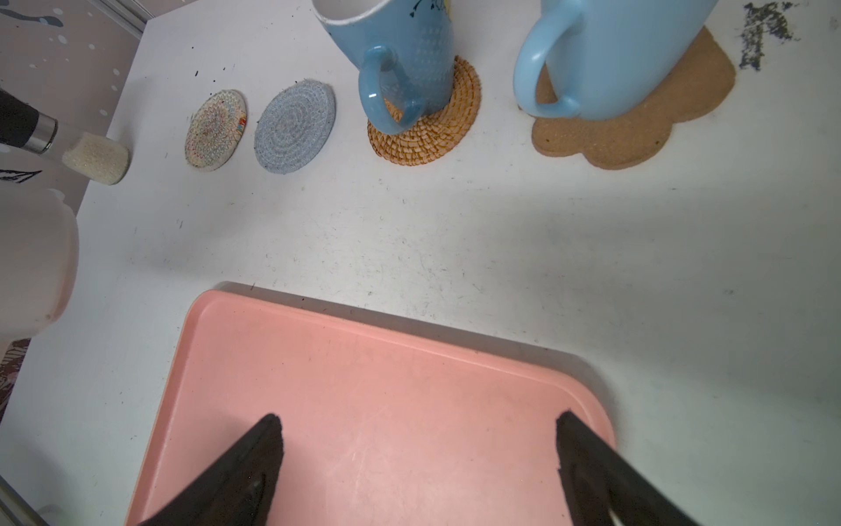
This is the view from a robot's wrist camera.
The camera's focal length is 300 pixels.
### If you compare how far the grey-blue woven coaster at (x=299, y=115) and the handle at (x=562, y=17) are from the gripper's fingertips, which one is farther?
grey-blue woven coaster

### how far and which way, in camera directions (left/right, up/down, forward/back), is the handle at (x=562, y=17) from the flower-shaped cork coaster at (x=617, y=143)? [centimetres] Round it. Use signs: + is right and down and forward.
(-7, -3, -7)

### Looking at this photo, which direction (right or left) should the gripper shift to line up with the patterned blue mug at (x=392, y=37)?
left

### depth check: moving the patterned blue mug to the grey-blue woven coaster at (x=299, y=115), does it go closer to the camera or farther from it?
farther

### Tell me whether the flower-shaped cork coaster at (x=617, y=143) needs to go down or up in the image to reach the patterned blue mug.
up

